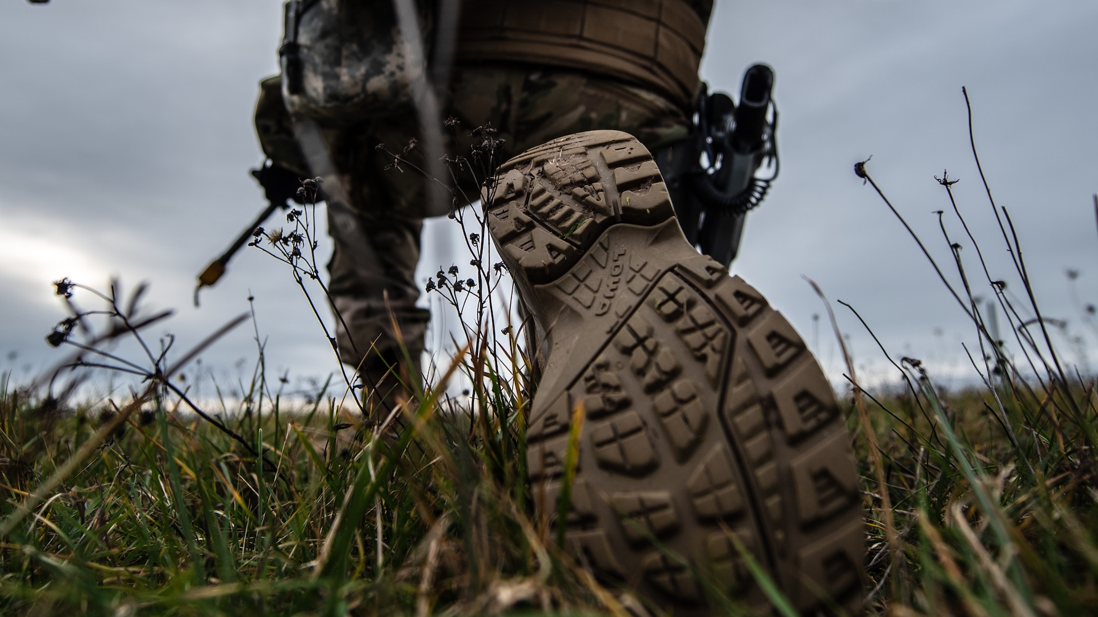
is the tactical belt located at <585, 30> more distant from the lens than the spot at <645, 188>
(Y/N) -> Y
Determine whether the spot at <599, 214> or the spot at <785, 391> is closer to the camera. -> The spot at <785, 391>
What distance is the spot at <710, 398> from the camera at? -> About 55.3 cm
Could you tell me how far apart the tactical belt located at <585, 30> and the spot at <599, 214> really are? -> About 44.7 cm
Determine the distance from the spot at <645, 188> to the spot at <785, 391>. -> About 17.5 cm
